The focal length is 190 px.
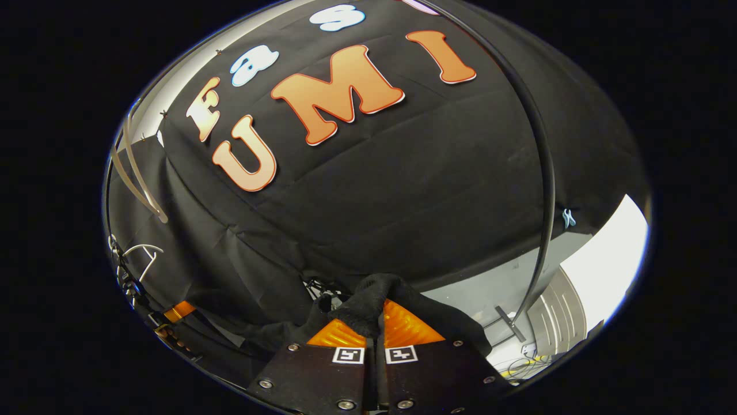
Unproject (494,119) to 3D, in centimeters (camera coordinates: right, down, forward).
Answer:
(48.8, -41.1, 50.2)

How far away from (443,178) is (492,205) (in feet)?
1.050

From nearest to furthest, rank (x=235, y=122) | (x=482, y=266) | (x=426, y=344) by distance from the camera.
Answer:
(x=426, y=344)
(x=235, y=122)
(x=482, y=266)

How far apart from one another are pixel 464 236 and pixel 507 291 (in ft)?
1.599

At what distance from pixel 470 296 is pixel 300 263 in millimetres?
1035

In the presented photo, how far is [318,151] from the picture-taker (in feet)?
2.000

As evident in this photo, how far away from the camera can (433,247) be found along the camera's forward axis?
0.875 metres

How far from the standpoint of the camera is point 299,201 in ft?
2.436

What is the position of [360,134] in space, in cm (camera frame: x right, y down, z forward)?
(-3.2, -30.2, 57.1)

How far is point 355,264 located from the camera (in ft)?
3.167

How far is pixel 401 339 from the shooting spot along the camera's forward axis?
8.0cm

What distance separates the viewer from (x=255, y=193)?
72.8cm

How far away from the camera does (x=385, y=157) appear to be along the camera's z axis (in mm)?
620

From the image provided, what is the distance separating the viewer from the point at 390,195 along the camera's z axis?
2.324 ft

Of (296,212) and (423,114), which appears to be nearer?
(423,114)

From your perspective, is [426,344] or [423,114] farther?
[423,114]

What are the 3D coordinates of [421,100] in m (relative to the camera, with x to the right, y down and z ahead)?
(0.174, -0.430, 0.494)

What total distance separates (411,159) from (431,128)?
0.494 ft

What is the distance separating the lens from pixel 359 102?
1.652 ft

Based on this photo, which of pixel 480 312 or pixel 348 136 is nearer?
pixel 348 136

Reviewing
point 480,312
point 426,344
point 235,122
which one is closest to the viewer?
point 426,344

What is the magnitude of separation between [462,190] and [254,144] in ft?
2.891

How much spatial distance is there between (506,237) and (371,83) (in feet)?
3.622
